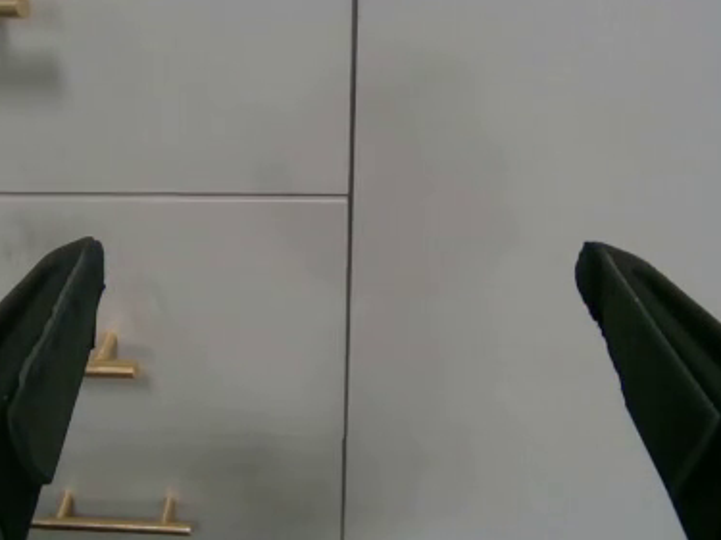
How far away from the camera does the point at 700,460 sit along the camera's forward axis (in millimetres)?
92

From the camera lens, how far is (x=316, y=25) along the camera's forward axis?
0.297 m

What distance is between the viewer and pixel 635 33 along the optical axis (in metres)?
0.314

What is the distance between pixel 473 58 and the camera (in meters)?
0.317

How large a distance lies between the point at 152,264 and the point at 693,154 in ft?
1.075

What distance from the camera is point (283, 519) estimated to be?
645mm

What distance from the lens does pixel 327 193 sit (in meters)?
0.370

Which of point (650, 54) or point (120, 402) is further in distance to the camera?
point (120, 402)

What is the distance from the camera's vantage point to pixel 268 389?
0.491 meters

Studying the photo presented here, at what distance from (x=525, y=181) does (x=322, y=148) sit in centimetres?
12.1

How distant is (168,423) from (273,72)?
12.95 inches

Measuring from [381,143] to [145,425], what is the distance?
327 mm

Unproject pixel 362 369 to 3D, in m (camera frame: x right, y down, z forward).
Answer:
(0.000, 0.077, 0.489)

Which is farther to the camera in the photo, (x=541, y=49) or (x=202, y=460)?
(x=202, y=460)

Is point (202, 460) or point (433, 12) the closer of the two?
point (433, 12)

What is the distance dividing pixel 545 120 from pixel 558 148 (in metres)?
0.022

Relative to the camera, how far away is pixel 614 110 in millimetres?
345

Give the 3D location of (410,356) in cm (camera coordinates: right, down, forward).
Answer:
(3.6, 6.6, 48.3)

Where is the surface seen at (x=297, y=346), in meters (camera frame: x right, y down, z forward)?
(-0.048, 0.057, 0.462)

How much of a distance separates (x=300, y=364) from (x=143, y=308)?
12.5 cm

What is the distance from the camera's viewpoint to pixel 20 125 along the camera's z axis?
12.63 inches
